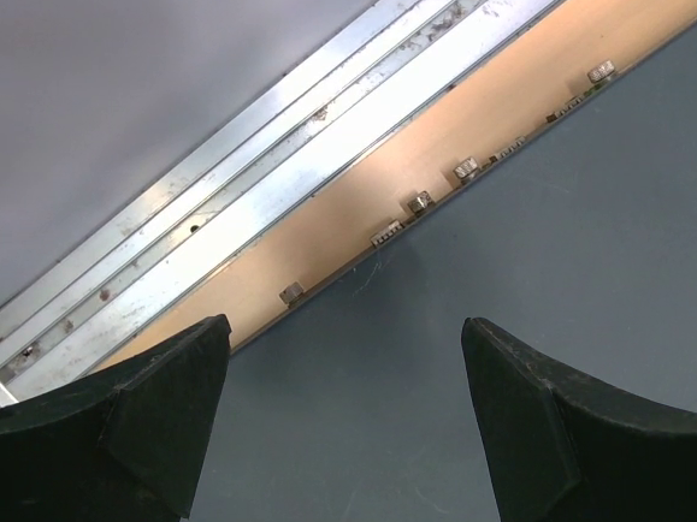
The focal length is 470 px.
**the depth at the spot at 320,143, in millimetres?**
Estimated at 239 millimetres.

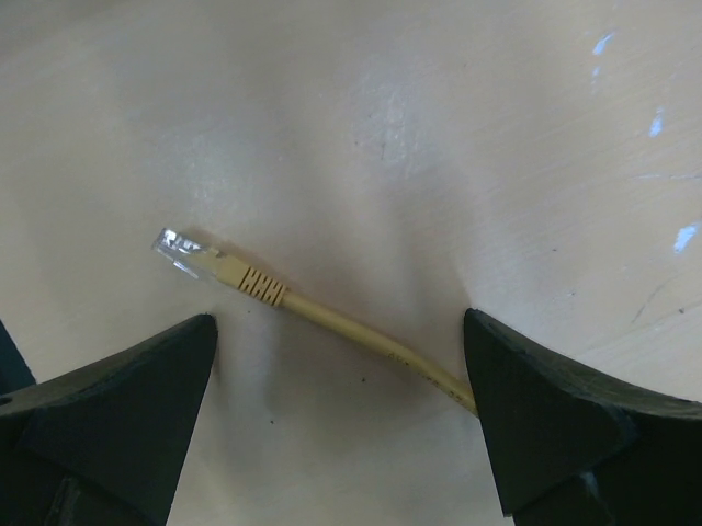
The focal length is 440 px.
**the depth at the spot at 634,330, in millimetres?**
Estimated at 154 millimetres.

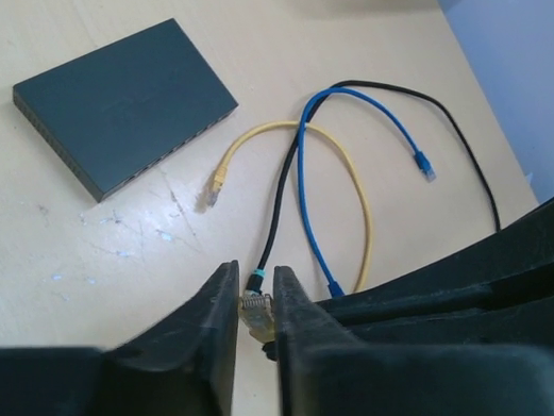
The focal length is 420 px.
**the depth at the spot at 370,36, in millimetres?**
Estimated at 586 millimetres.

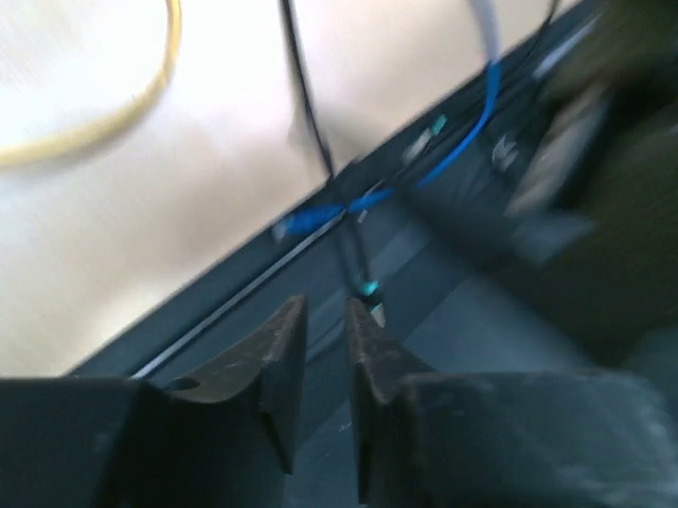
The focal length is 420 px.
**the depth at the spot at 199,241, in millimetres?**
Estimated at 264 millimetres.

